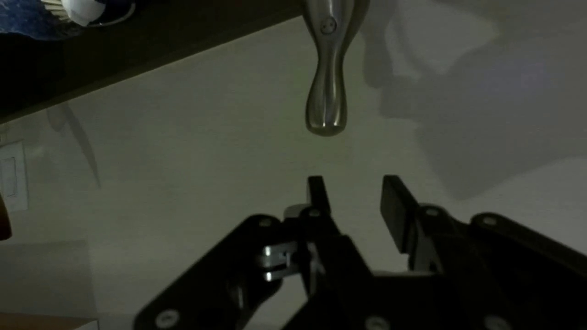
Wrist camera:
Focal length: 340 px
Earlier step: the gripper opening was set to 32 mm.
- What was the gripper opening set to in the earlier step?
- The gripper opening was set to 32 mm.
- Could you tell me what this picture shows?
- A dark two-fingered gripper reaches in from the bottom of a dimly lit view towards a shiny object with a rounded end, set against a pale, plain surface with shadows on it.
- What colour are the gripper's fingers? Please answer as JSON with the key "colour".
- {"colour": "black"}
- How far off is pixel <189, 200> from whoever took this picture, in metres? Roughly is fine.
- 0.41 m
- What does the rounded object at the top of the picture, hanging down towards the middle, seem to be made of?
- It seems to be made of shiny metal.
